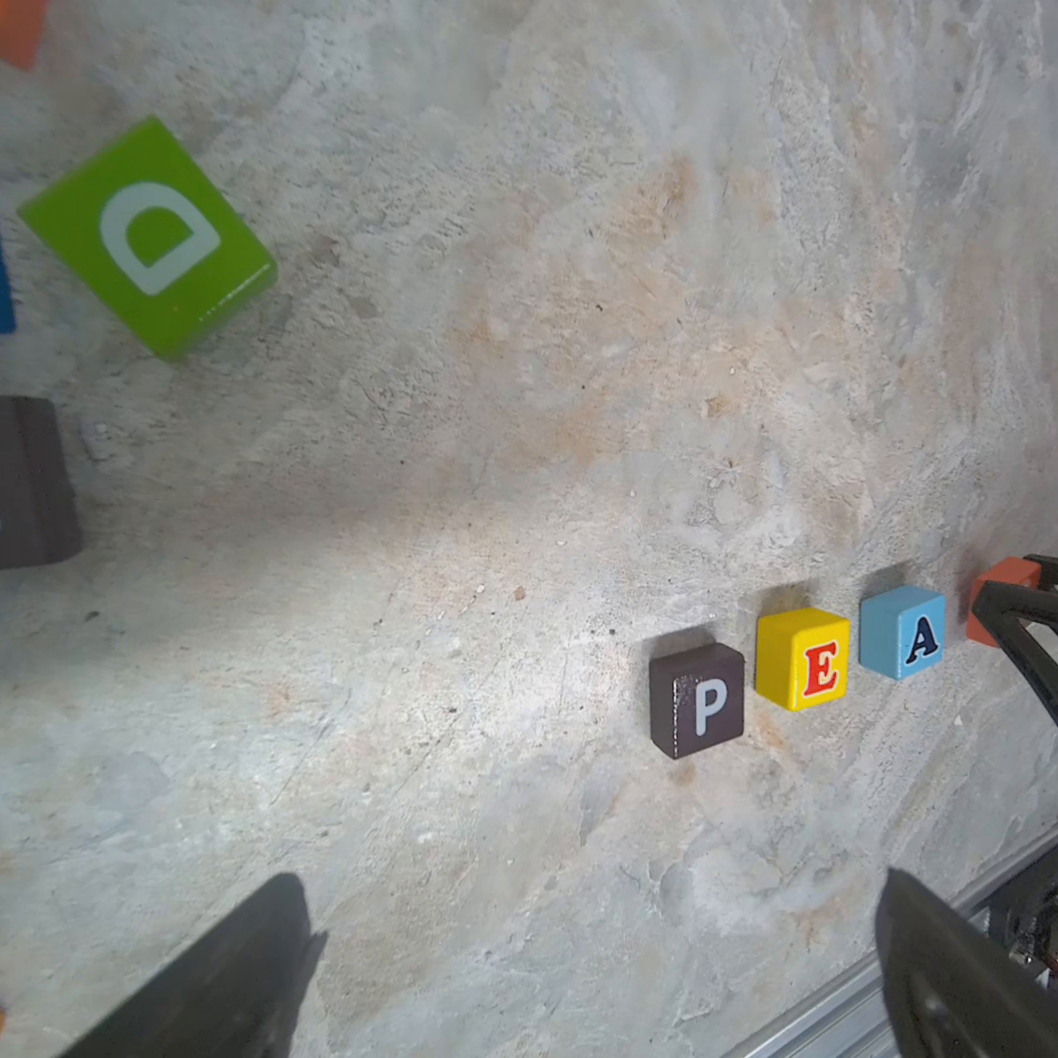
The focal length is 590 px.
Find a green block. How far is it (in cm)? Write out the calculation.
Location: (136, 218)
Endpoints: (93, 289), (215, 188)
Apparent size = sqrt((215 - 93)**2 + (289 - 188)**2) = 158 px
Actual size ~ 2.8 cm
Distance from the camera = focal length * actual size / apparent size = 590 * 2.8 / 158 = 10.5 cm
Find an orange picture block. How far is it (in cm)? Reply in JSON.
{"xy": [1011, 570], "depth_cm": 27.4}
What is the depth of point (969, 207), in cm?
23.4
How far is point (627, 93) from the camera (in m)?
0.162
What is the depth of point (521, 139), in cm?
15.1
